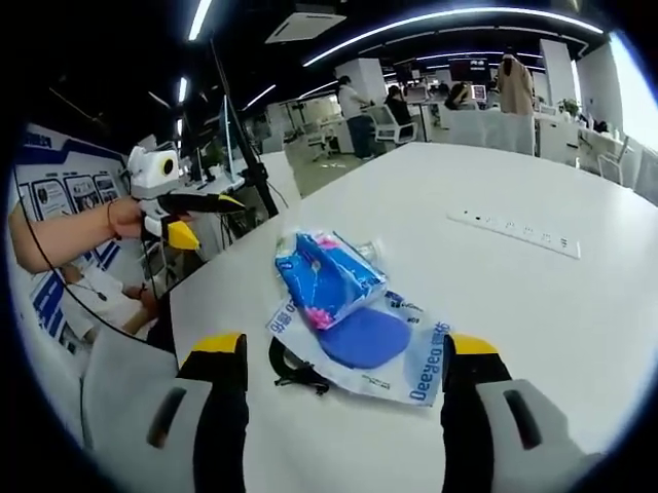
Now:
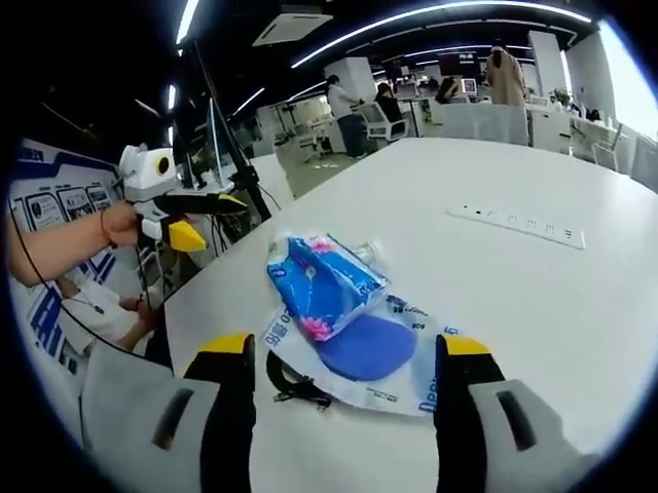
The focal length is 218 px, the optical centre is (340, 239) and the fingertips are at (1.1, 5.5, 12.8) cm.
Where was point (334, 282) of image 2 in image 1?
[338, 276]
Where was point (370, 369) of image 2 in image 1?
[367, 357]
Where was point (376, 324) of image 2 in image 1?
[375, 316]
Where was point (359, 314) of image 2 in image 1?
[360, 306]
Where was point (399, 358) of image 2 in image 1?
[394, 349]
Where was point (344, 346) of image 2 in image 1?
[344, 335]
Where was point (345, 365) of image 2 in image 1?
[344, 353]
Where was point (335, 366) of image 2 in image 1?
[334, 353]
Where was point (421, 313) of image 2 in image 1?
[416, 309]
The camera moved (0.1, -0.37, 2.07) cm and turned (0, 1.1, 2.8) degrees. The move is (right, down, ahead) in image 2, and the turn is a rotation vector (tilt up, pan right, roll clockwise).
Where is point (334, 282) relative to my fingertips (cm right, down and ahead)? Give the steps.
Match in image 1: (338, 276)
Lens distortion: small
With the camera's turn undone = (338, 276) rotated by (0, -1.1, -2.8) degrees = (336, 276)
Shift in y = 276 - 282 = -6 px, too small to triangulate
Estimated depth ≈ 23.7 cm
Right of the camera = (x - centre x) * depth / focal length = (334 - 340) * 23.7 / 218 = -0.7 cm
Down from the camera = (y - centre y) * depth / focal length = (282 - 239) * 23.7 / 218 = 4.7 cm
Offset = (right, down, depth) - fingertips = (-0.7, 4.7, 23.7) - (1.1, 5.5, 12.8) = (-1.8, -0.8, 10.9) cm
Between the fingers? no
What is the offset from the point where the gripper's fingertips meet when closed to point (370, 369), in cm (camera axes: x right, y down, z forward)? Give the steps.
Match in image 1: (367, 357)
Lens distortion: too large to triangulate
Estimated depth ≈ 18.3 cm
Right of the camera ≈ 3.0 cm
Down from the camera ≈ 12.6 cm
Offset = (right, down, depth) - fingertips = (3.0, 12.6, 18.3) - (1.1, 5.5, 12.8) = (1.9, 7.1, 5.5) cm
Between the fingers? no
